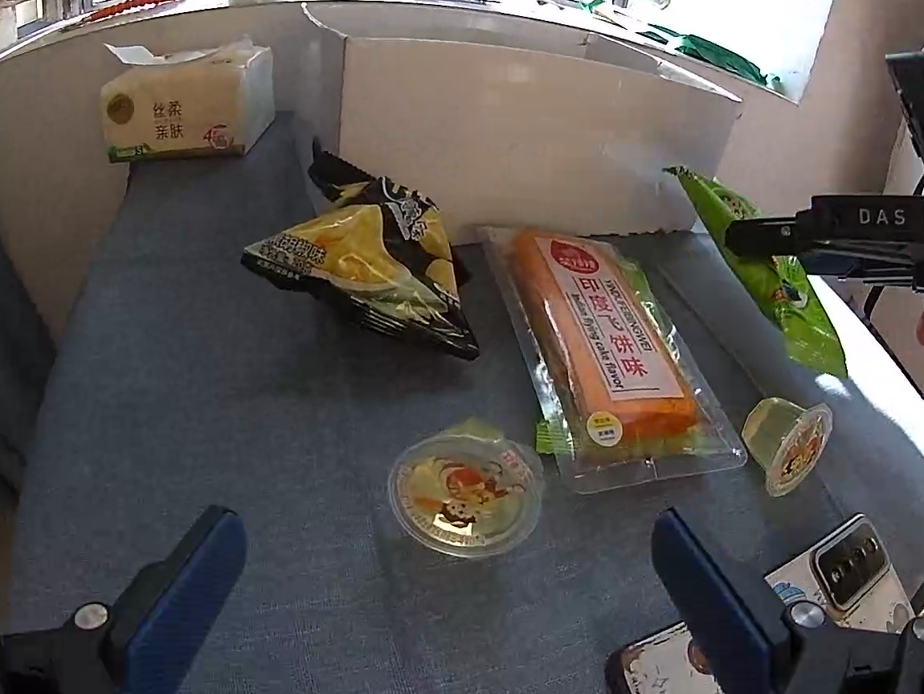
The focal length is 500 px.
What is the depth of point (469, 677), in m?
0.128
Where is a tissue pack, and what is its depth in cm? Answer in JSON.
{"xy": [185, 106], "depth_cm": 30.3}
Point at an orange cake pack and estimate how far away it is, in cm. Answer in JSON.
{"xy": [602, 339], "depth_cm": 20.1}
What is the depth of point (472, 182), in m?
0.257
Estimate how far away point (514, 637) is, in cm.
13.9
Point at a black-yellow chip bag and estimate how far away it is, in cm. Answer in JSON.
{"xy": [374, 268], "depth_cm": 18.7}
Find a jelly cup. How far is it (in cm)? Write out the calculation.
Location: (465, 494)
Opposite edges: (391, 470), (540, 511)
Apparent span = √((540 − 391)² + (511 − 470)²) = 155 px
Actual span ≈ 5.0 cm
Depth = focal length × actual span / apparent span = 500 × 5.0 / 155 = 16.1 cm
